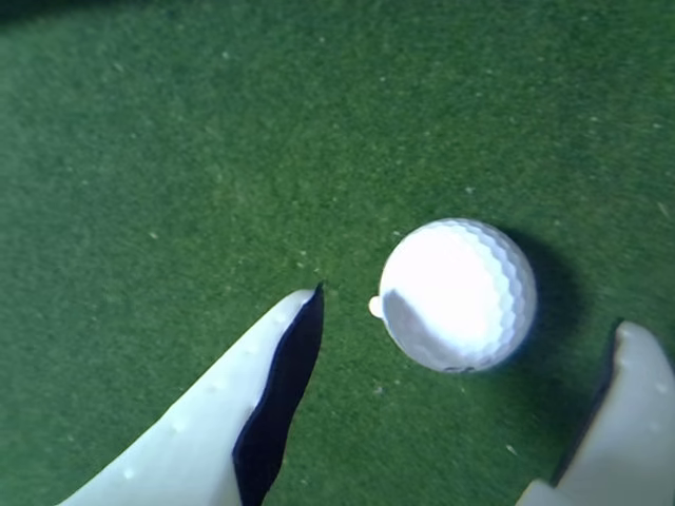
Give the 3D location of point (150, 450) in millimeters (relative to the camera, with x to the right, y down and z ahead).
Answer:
(-26, 29, 61)

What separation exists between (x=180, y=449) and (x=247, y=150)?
100 millimetres

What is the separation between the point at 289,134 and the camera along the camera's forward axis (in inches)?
5.04

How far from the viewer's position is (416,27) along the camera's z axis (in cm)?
11.3

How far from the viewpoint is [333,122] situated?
0.128 metres

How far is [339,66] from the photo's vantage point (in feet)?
0.384

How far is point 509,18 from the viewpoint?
11.3cm

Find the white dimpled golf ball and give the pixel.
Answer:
(459, 294)

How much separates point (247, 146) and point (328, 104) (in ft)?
0.102

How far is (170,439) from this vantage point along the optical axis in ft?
0.206

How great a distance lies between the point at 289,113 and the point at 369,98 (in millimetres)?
28

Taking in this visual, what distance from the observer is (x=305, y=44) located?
11.2cm

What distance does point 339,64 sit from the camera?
11.7 cm

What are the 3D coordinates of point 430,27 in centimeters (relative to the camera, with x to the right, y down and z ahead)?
(3.8, -7.7, 11.3)
